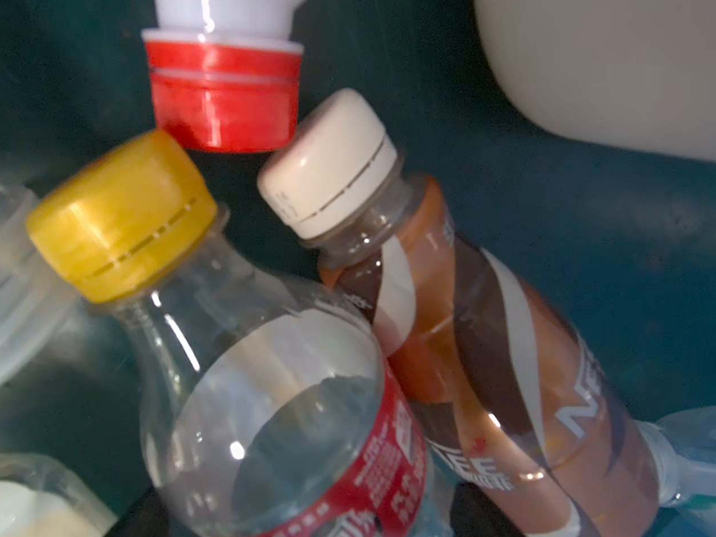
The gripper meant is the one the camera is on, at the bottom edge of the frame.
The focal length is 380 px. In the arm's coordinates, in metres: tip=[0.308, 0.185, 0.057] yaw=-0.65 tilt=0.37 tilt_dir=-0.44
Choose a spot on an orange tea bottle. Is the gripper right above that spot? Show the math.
Orange tea bottle: pixel (525, 419)
Going straight down, the gripper lands at: (299, 508)
Offset right in the image: about 0.062 m
Offset up in the image: about 0.013 m
Image right, in the arm's axes = (cos(yaw), sin(yaw)) = (cos(-0.65), sin(-0.65)) = (0.796, -0.605)
Image up, in the arm's axes = (-sin(yaw), cos(yaw)) = (0.605, 0.796)
Move = offset right * image right + offset up * image up = 0.062 * (0.796, -0.605) + 0.013 * (0.605, 0.796) = (0.057, -0.027) m
Target = tip + move = (0.308, 0.185) + (0.057, -0.027) = (0.365, 0.158) m
Length of the move = sqrt(0.057^2 + (-0.027)^2) = 0.063 m
Lined up (within 0.02 m)? 0.063 >= 0.02, so no
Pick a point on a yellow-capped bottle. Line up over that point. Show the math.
Yellow-capped bottle: pixel (284, 445)
Going straight down, the gripper lands at: (299, 508)
Offset right in the image: about -0.006 m
Offset up in the image: about 0.028 m
Image right, in the arm's axes = (cos(yaw), sin(yaw)) = (cos(-0.65), sin(-0.65)) = (0.796, -0.605)
Image up, in the arm's axes = (-sin(yaw), cos(yaw)) = (0.605, 0.796)
Move = offset right * image right + offset up * image up = -0.006 * (0.796, -0.605) + 0.028 * (0.605, 0.796) = (0.012, 0.026) m
Target = tip + move = (0.308, 0.185) + (0.012, 0.026) = (0.320, 0.211) m
Length of the move = sqrt(0.012^2 + 0.026^2) = 0.029 m
Already lined up (within 0.02 m)? 0.029 >= 0.02, so no
